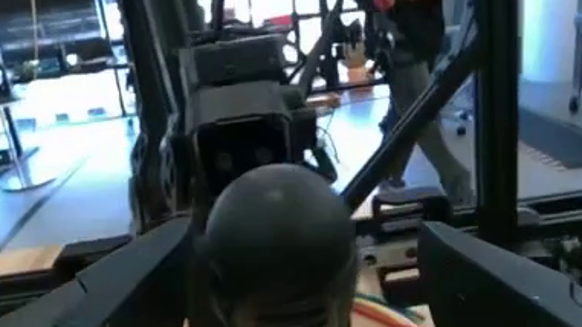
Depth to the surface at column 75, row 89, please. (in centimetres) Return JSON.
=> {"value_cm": 459}
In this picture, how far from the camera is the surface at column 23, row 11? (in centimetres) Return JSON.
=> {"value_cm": 417}
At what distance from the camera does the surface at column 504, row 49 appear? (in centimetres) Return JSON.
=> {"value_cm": 50}
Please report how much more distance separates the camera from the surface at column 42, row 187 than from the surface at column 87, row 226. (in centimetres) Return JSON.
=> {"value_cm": 86}
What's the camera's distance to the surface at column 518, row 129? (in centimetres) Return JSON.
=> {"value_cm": 53}
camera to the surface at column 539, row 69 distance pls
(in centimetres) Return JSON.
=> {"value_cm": 422}
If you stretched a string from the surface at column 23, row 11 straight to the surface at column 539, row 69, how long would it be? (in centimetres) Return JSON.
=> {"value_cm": 445}
